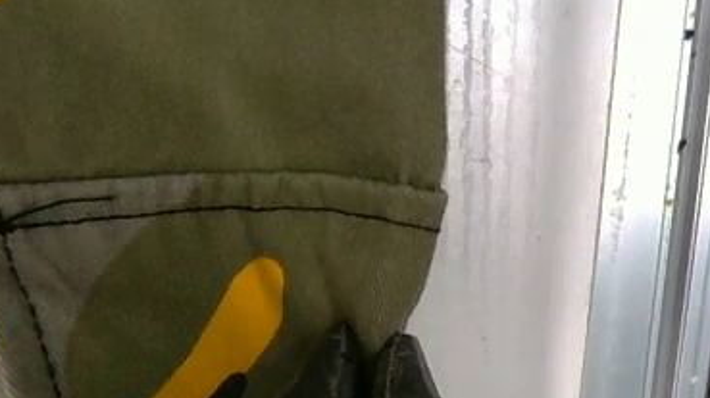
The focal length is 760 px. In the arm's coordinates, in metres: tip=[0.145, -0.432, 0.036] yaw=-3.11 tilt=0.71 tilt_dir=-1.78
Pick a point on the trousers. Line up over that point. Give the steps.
Trousers: at (149, 50)
Going straight down, the gripper lands at: (375, 351)
Gap right in the picture: about -0.039 m
Gap up in the picture: about 0.057 m
Picture right, in the arm's axes = (cos(yaw), sin(yaw)) = (cos(-3.11), sin(-3.11)) = (-1.000, -0.032)
Picture up, in the arm's axes = (-sin(yaw), cos(yaw)) = (0.032, -1.000)
Move = gap right * picture right + gap up * picture up = -0.039 * (-1.000, -0.032) + 0.057 * (0.032, -1.000) = (0.041, -0.056) m
Target = tip + move = (0.145, -0.432) + (0.041, -0.056) = (0.186, -0.488) m
Length of the move = sqrt(0.041^2 + (-0.056)^2) = 0.069 m
Lined up already (within 0.02 m)? 0.069 >= 0.02, so no
